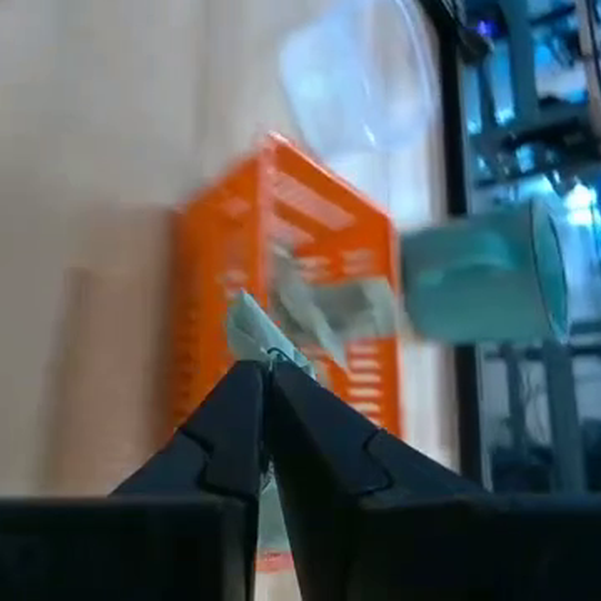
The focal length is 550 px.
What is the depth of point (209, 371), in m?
0.200
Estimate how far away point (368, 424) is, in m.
0.077
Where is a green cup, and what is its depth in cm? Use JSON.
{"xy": [484, 284], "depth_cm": 37.5}
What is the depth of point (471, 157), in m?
0.563
